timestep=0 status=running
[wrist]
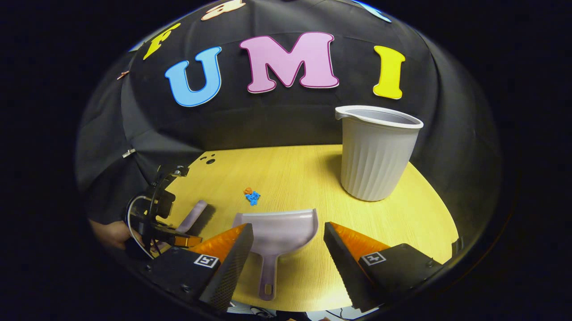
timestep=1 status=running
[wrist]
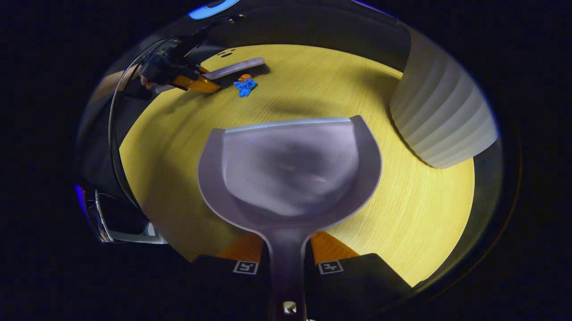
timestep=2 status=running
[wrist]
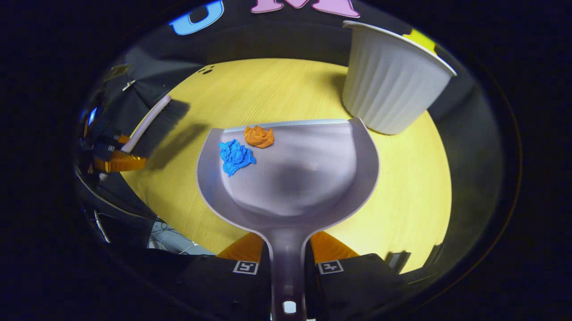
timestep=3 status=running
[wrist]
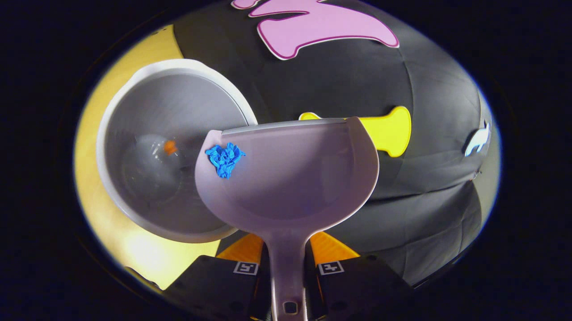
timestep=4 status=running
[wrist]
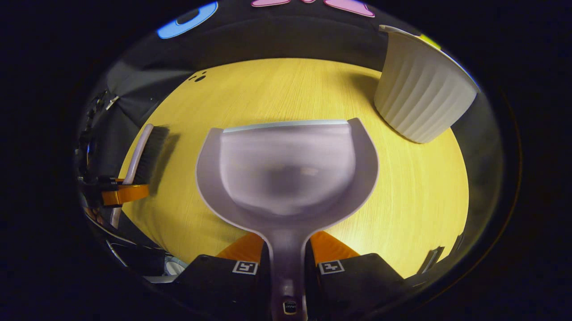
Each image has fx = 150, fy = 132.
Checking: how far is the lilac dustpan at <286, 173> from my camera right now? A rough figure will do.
7 inches.
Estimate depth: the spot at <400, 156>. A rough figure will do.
7 inches.
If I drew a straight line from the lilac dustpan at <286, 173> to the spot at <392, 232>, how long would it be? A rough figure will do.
6 inches.
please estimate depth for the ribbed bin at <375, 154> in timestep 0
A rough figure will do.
11 inches.
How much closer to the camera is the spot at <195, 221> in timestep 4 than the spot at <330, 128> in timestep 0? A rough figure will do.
18 inches.
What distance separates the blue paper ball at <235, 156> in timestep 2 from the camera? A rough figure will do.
7 inches.
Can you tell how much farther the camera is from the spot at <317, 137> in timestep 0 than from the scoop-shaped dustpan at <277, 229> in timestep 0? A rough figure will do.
14 inches.
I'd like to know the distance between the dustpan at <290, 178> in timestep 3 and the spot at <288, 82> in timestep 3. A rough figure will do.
10 inches.
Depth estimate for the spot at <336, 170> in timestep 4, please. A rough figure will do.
6 inches.
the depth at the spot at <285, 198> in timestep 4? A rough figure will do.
6 inches.
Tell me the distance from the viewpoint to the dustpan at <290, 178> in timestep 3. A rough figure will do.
6 inches.
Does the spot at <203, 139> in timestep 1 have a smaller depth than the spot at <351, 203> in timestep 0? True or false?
True.
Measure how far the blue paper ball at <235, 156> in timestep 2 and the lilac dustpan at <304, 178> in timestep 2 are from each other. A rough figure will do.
4 inches.
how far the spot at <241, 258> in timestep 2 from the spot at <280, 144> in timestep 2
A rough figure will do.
6 inches.
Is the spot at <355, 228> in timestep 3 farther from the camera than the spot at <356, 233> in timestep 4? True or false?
True.
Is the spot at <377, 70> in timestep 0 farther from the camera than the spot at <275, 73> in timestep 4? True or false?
True.
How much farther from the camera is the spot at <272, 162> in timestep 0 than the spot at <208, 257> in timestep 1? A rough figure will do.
21 inches.
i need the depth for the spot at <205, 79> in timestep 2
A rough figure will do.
12 inches.
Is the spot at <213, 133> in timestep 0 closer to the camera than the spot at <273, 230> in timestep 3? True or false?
False.
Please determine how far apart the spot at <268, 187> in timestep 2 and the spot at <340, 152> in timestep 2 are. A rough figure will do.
4 inches.
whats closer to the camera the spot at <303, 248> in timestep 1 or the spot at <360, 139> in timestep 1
The spot at <303, 248> in timestep 1.
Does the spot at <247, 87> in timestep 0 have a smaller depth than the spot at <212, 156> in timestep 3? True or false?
False.
